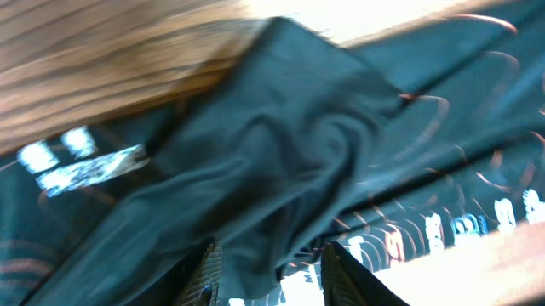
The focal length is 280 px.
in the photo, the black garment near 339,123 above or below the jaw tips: above
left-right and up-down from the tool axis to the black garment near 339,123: 35 millimetres to the right / 22 millimetres up
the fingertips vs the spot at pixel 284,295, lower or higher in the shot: higher
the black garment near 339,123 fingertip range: 79 millimetres
